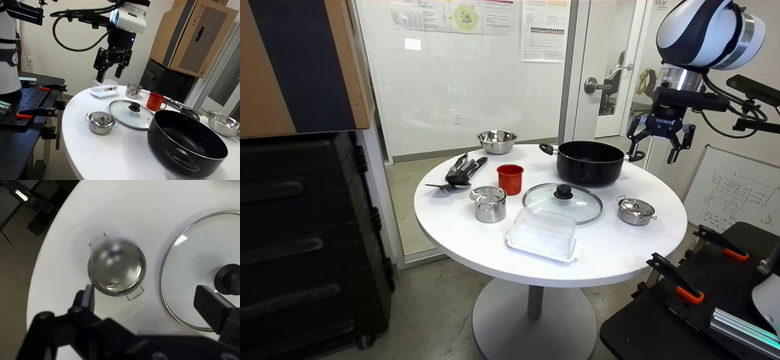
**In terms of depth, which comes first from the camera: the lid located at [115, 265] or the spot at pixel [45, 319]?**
The spot at pixel [45, 319]

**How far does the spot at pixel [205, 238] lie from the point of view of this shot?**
About 358 millimeters

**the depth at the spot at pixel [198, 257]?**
About 365 millimeters

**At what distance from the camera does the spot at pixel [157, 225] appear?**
About 343 millimeters

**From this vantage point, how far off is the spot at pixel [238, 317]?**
About 114 millimeters

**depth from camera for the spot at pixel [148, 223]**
About 340 millimeters

